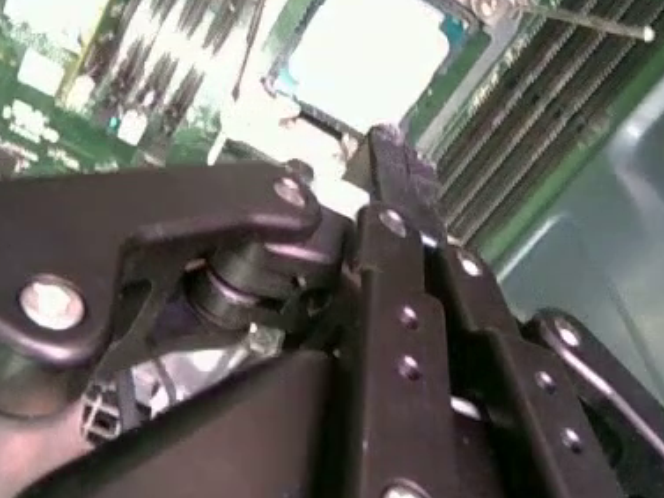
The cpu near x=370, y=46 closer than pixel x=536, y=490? nope
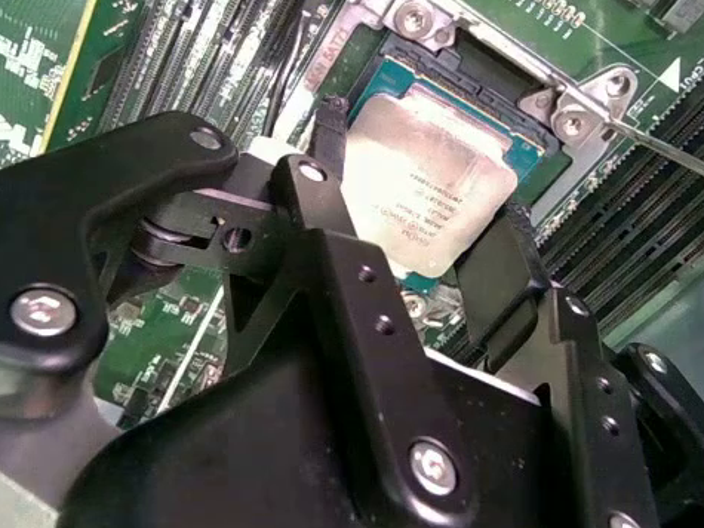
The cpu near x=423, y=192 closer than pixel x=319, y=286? nope
